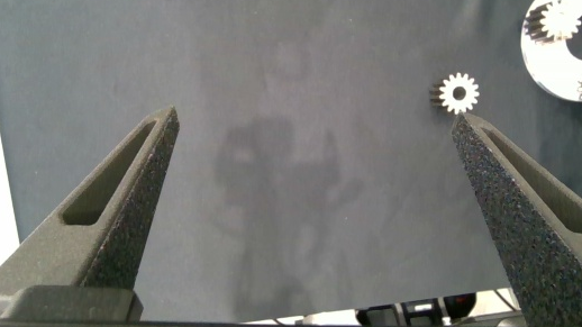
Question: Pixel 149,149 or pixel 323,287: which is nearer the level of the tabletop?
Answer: pixel 323,287

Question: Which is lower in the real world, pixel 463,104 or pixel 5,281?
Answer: pixel 463,104

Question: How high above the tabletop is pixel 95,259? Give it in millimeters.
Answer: 325 millimeters

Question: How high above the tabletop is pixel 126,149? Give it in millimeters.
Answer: 296 millimeters

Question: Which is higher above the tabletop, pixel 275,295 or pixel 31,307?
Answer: pixel 31,307

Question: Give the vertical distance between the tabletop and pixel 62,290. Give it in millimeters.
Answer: 332 millimeters

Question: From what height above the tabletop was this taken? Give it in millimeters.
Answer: 396 millimeters

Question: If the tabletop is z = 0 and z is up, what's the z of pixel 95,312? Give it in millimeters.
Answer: 334 millimeters

